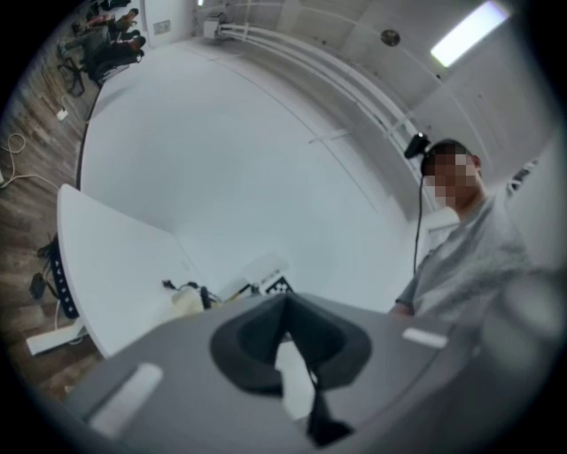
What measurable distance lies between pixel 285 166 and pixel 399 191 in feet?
4.890

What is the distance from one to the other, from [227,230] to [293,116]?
1291 mm

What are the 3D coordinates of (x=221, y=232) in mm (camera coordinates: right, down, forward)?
(-352, 27, 699)

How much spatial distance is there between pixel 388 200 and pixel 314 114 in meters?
1.323

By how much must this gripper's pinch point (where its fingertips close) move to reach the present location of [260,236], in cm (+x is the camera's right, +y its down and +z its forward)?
(-14.9, -0.5, 65.0)

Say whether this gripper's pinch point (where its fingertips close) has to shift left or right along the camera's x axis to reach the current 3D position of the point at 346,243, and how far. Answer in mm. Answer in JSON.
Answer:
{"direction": "right", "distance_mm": 445}

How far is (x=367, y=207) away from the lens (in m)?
1.100

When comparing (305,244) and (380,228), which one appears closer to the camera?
(305,244)

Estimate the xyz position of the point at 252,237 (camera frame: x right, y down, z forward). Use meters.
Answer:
(-0.184, 0.053, 0.745)

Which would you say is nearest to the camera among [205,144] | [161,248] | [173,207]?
[161,248]

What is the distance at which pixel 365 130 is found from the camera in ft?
4.295

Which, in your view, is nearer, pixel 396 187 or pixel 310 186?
pixel 310 186

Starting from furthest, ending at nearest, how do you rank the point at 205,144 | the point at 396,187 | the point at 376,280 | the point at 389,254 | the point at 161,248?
the point at 396,187
the point at 389,254
the point at 376,280
the point at 205,144
the point at 161,248

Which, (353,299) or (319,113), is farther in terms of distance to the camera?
(319,113)

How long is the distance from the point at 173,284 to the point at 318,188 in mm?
1006

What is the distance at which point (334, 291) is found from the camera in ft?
2.644

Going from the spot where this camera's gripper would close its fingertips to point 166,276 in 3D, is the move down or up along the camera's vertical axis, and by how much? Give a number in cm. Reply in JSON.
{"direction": "down", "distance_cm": 10.7}

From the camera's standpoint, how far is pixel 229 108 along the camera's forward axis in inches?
37.15

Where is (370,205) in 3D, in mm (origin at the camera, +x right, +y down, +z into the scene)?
(802, -214, 1122)

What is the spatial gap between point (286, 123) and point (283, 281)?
4.436 ft

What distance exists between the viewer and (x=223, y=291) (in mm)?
633

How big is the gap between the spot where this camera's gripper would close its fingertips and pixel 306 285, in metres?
0.734

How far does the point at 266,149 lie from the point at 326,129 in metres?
0.847

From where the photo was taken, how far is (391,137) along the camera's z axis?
3.291 ft

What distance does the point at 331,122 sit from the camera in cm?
134.3

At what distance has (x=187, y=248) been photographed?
623 mm

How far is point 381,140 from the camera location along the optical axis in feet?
3.939
